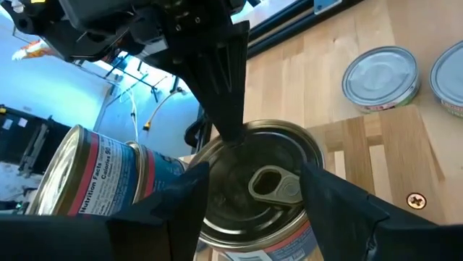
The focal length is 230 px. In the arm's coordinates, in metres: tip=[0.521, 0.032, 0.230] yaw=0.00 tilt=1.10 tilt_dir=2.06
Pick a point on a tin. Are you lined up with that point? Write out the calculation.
Tin: at (445, 80)
Spot straight below the gripper: (287, 187)
Error right in the picture: about 0.104 m
Error up in the picture: about 0.136 m
Picture right, in the arm's axes = (cos(yaw), sin(yaw)) = (cos(0.00), sin(0.00)) = (1.000, 0.000)
Picture up, in the arm's axes = (-sin(yaw), cos(yaw)) = (0.000, 1.000)
Move = error right * picture right + error up * picture up = 0.104 * (1.000, 0.000) + 0.136 * (0.000, 1.000) = (0.104, 0.136) m
Goal = tip + move = (0.521, 0.032) + (0.104, 0.136) = (0.625, 0.168) m
Distance to move = sqrt(0.104^2 + 0.136^2) = 0.171 m
Lined up (within 0.02 m)? 0.171 >= 0.02, so no
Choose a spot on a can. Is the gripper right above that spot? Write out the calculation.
Can: at (381, 83)
Spot straight below the gripper: (287, 187)
Error right in the picture: about 0.051 m
Error up in the picture: about 0.167 m
Picture right, in the arm's axes = (cos(yaw), sin(yaw)) = (cos(0.00), sin(0.00)) = (1.000, 0.000)
Picture up, in the arm's axes = (-sin(yaw), cos(yaw)) = (0.000, 1.000)
Move = error right * picture right + error up * picture up = 0.051 * (1.000, 0.000) + 0.167 * (0.000, 1.000) = (0.051, 0.167) m
Goal = tip + move = (0.521, 0.032) + (0.051, 0.167) = (0.572, 0.199) m
Distance to move = sqrt(0.051^2 + 0.167^2) = 0.175 m
Lined up (within 0.02 m)? 0.175 >= 0.02, so no
